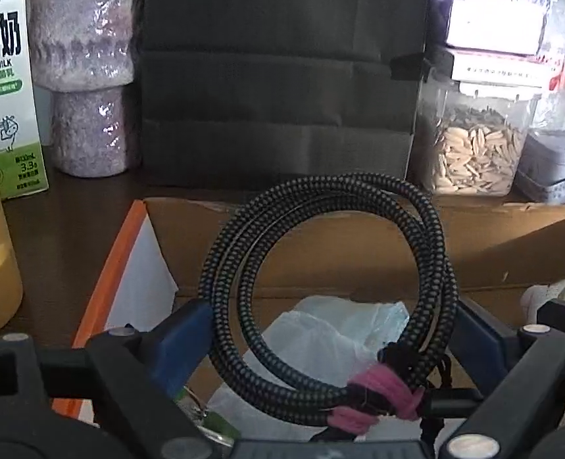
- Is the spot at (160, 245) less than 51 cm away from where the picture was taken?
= Yes
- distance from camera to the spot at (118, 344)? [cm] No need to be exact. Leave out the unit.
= 10
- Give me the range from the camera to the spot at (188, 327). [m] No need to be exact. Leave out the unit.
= 0.13
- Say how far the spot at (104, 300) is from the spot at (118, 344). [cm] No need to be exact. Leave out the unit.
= 12
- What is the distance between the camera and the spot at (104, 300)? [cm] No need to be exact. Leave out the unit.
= 21
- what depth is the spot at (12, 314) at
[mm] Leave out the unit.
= 290
